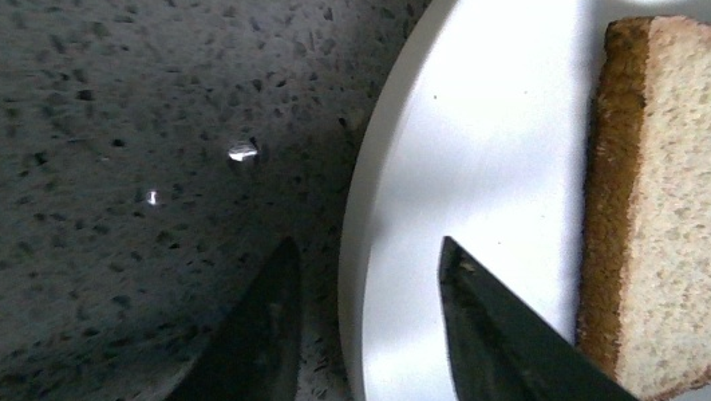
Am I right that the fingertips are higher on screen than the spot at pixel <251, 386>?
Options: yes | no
yes
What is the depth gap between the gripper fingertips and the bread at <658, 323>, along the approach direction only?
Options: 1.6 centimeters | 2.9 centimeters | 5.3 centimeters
2.9 centimeters
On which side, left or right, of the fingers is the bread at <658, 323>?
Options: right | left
right
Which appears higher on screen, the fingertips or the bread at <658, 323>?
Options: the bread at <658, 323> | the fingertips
the fingertips
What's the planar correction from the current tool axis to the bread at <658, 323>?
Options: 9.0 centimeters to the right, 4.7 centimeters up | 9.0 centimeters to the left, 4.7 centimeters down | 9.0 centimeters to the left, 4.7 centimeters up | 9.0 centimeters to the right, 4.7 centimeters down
9.0 centimeters to the right, 4.7 centimeters down
